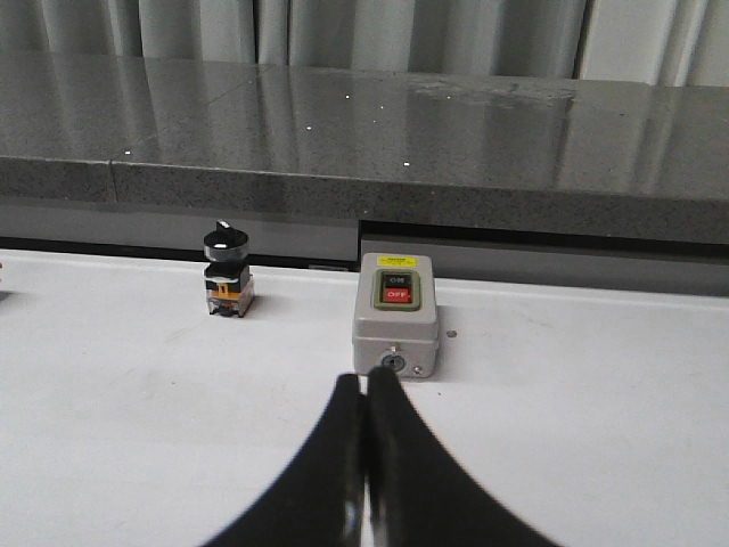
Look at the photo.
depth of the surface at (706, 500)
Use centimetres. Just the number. 31.3
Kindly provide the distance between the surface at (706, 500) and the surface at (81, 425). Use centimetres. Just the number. 36.7
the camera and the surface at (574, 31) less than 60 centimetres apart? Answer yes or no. no
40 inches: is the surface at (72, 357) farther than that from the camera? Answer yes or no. no
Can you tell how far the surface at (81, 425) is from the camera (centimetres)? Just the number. 34.8
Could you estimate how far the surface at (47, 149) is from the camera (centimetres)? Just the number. 52.3
